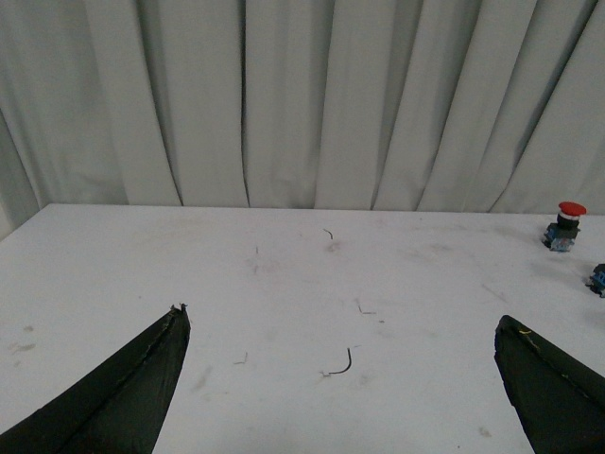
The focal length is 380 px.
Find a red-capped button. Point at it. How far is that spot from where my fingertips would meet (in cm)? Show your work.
Where the fingertips would meet: pixel (336, 311), depth ≈ 10.2 cm
Red-capped button: pixel (572, 208), depth ≈ 59.0 cm
Ahead = object depth − fingertip depth = 59.0 − 10.2 = 48.8 cm
Right of the fingertips ≈ 41.6 cm
Down from the fingertips ≈ -5.9 cm
Distance = √(ahead² + right² + down²) = √(48.8² + 41.6² + (-5.9)²) = 64.4 cm
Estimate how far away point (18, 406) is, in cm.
35.2
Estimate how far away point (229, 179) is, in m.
0.658
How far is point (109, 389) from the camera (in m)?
0.069
